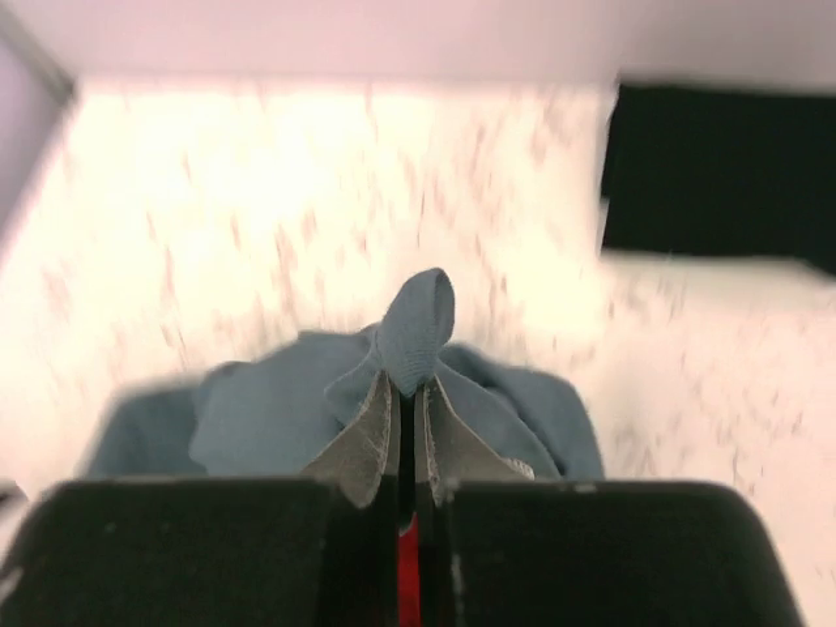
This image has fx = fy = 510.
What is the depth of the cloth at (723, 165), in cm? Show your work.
Physical size ~ 20.0 cm
Opposite edges: (716, 256), (729, 88)
Size in pixels = sqrt((729 - 716)**2 + (256 - 88)**2) = 169 px
Depth = focal length * physical size / size in pixels = 510 * 20.0 / 169 = 60.4 cm
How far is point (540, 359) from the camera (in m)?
0.562
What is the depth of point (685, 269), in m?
0.585
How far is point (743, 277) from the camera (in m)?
0.575
